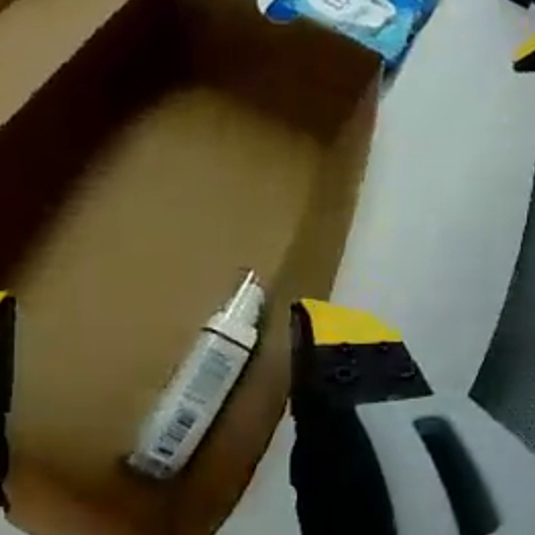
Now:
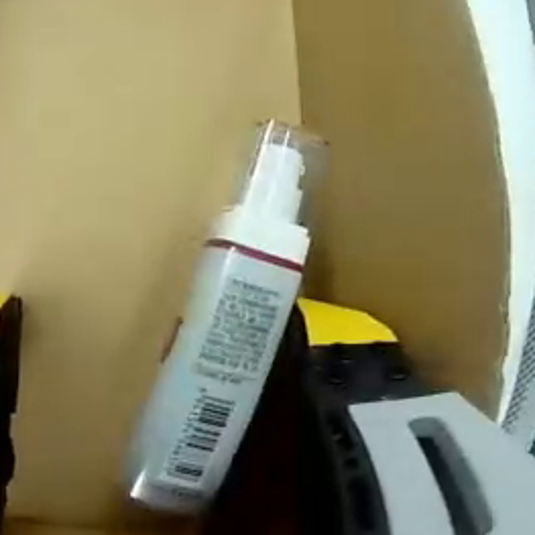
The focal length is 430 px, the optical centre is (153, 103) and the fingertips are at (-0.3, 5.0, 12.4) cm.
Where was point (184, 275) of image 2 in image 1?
[186, 345]
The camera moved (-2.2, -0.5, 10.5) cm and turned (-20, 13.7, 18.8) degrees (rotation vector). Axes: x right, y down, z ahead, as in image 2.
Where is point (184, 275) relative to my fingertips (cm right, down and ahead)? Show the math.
Same point in image 1: (186, 345)
Lens distortion: too large to triangulate
Depth ≈ 13.2 cm
Right of the camera ≈ 1.0 cm
Down from the camera ≈ 5.6 cm
Offset = (right, down, depth) − fingertips = (1.0, 5.6, 13.2) − (-0.3, 5.0, 12.4) = (1.3, 0.6, 0.8) cm
If I closed now, would that point be between the fingertips? maybe
